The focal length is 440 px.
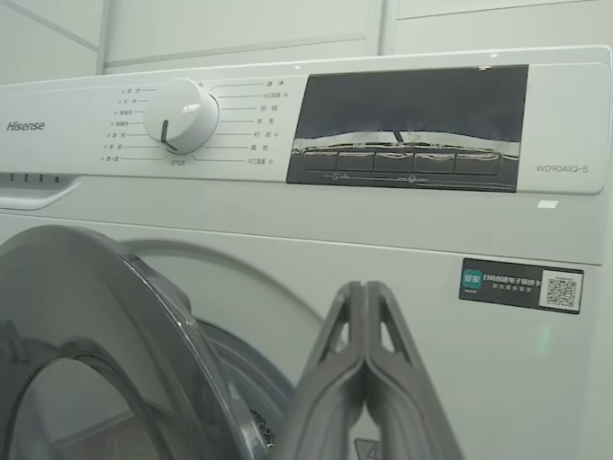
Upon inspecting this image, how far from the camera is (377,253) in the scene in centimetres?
20.4

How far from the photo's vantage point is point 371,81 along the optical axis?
209mm

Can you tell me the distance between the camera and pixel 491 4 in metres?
0.801

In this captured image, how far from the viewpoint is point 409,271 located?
0.198 metres

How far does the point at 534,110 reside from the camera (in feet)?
0.578

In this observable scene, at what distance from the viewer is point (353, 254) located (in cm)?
20.8

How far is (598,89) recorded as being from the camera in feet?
0.546
